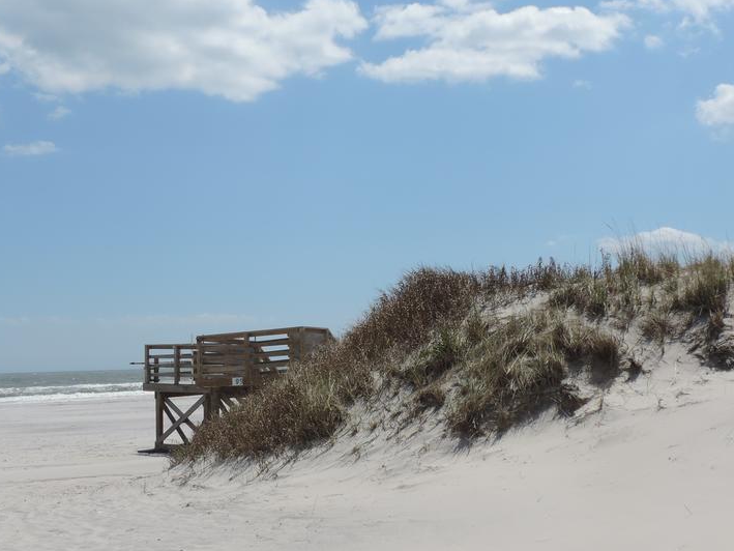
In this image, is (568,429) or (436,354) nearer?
(568,429)

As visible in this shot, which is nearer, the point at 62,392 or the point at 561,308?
the point at 561,308

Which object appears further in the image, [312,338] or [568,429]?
[312,338]

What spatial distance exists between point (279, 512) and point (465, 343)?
382 cm

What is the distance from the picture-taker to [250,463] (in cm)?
1188

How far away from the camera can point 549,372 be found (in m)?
10.3

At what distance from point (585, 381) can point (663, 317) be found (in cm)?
138

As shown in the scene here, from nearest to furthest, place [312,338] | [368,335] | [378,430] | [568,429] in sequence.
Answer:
[568,429] < [378,430] < [368,335] < [312,338]

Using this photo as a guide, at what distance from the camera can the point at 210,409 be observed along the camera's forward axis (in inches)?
793

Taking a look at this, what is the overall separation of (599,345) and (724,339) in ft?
4.39

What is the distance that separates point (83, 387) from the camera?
70634mm

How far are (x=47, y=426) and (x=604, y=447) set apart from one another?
27.7 meters

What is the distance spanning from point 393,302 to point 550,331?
337 cm

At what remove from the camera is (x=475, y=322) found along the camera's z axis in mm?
12003

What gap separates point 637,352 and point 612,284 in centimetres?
146

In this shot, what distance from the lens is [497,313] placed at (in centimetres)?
1252

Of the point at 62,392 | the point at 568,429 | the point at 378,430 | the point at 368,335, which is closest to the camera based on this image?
the point at 568,429

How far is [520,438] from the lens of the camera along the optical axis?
9757 millimetres

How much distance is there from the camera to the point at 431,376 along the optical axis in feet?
38.5

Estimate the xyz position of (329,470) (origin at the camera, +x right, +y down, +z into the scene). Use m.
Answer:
(-0.45, 2.36, 10.75)

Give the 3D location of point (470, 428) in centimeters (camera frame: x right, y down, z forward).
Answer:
(118, 175, 1027)

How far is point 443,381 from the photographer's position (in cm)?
1141

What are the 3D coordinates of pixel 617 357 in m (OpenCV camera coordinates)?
(2.89, 0.95, 10.45)
